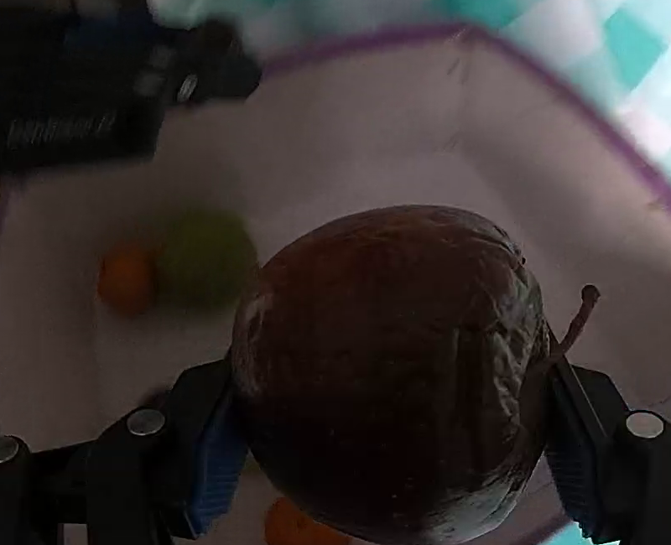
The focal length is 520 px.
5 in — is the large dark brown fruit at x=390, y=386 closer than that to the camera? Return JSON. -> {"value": true}
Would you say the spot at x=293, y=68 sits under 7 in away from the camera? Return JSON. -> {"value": false}
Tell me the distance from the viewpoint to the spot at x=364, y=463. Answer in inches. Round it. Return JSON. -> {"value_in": 3}
